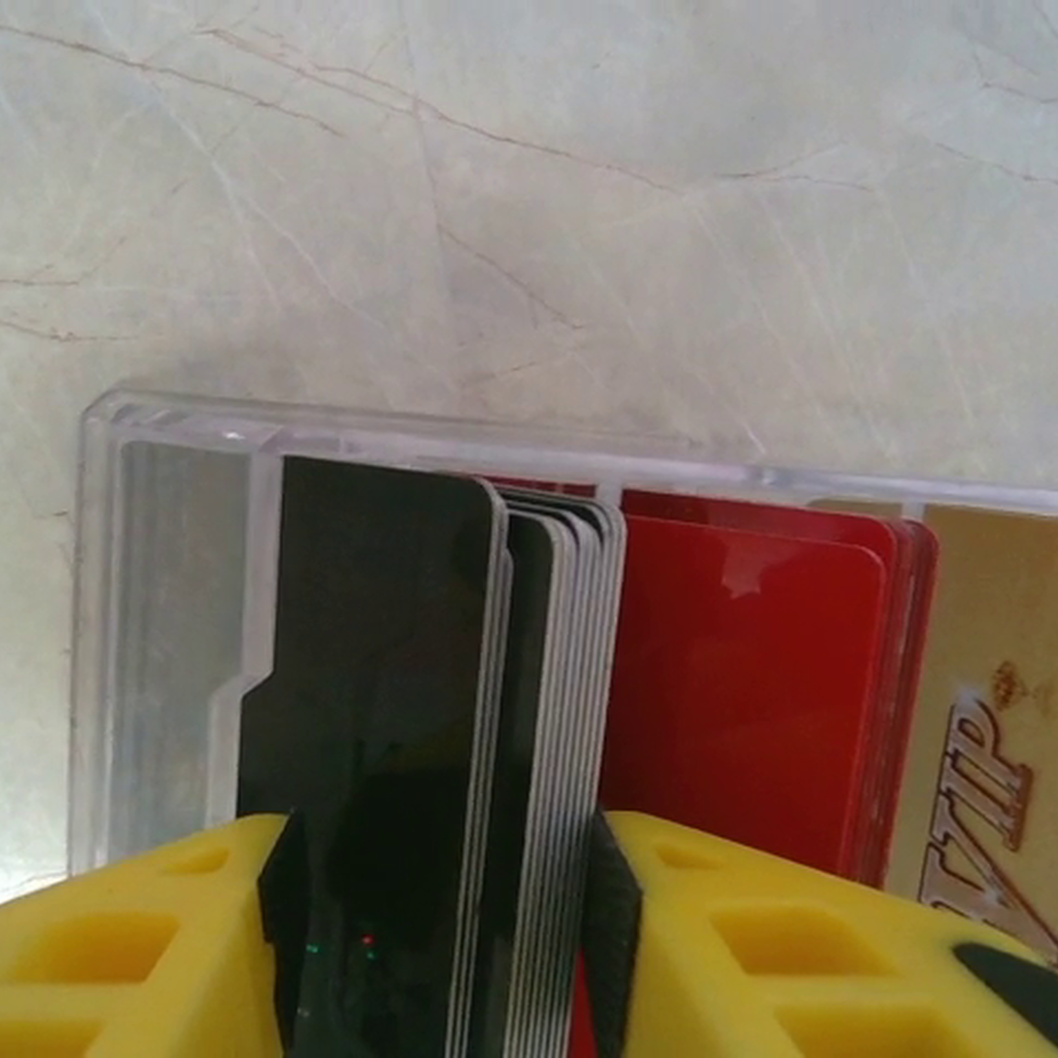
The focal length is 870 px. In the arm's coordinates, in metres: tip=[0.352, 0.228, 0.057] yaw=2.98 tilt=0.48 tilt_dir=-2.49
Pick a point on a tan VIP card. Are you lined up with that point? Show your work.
Tan VIP card: at (1019, 827)
Where the gripper would land: (442, 858)
Offset right in the image ≈ 0.064 m
Offset up in the image ≈ 0.000 m
Image right, in the arm's axes = (cos(yaw), sin(yaw)) = (cos(2.98), sin(2.98)) = (-0.987, 0.161)
Image up, in the arm's axes = (-sin(yaw), cos(yaw)) = (-0.161, -0.987)
Move = offset right × image right + offset up × image up = 0.064 × (-0.987, 0.161) + 0.000 × (-0.161, -0.987) = (-0.063, 0.010) m
New position = tip + move = (0.352, 0.228) + (-0.063, 0.010) = (0.289, 0.238) m
Length of the move = √((-0.063)² + 0.010²) = 0.064 m
Lined up (within 0.02 m)? 0.064 ≥ 0.02, so no
